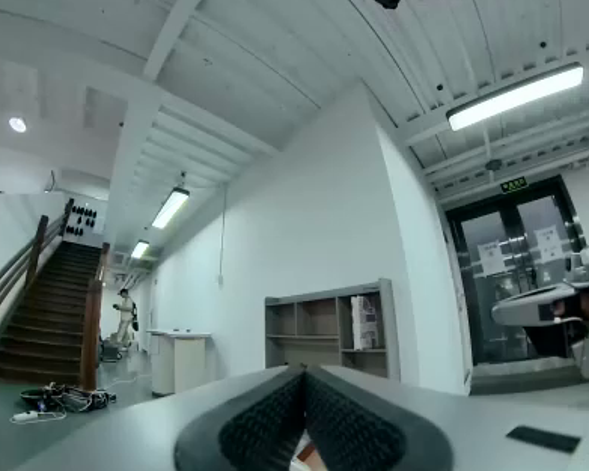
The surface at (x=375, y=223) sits 1.2 meters from the camera.
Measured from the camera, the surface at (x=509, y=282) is 2.4 meters away.
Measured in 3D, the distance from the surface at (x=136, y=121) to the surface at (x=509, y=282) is 4.7 meters.
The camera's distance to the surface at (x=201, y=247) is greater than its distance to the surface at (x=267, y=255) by 1.2 meters.
